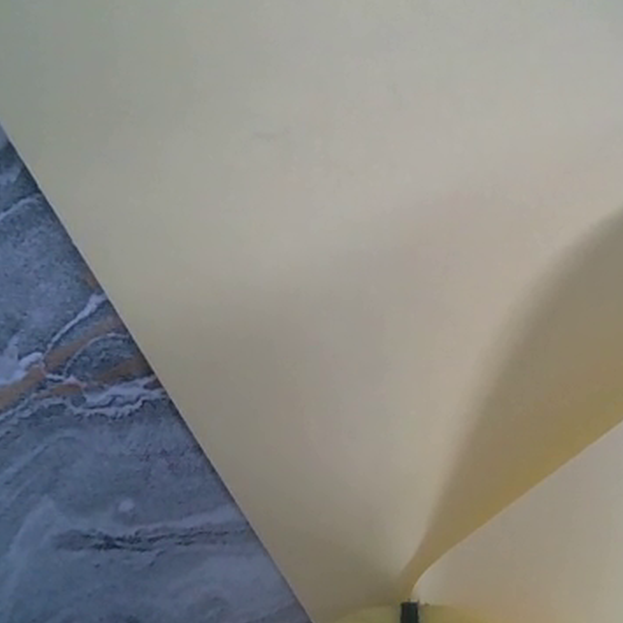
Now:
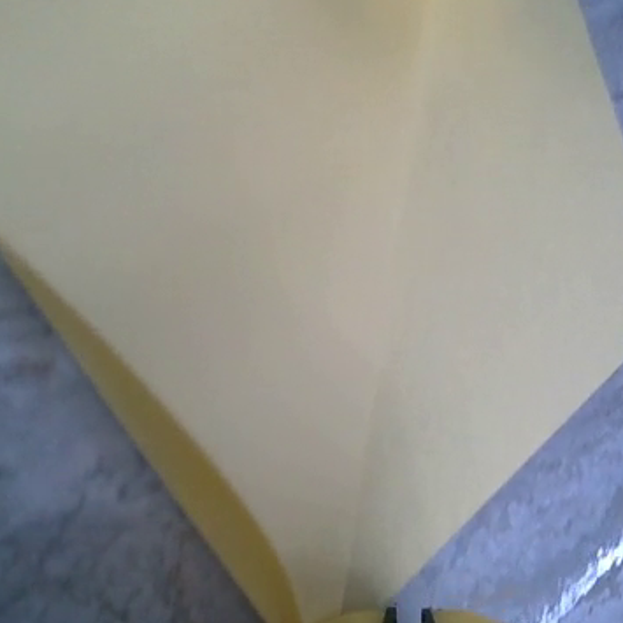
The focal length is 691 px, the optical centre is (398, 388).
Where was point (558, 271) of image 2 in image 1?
out of view
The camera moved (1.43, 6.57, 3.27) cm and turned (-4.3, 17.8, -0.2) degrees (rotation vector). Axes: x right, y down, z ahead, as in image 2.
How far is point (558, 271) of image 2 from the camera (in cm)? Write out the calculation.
In image 1: out of view, so can't triangulate
Depth ≈ 11.2 cm
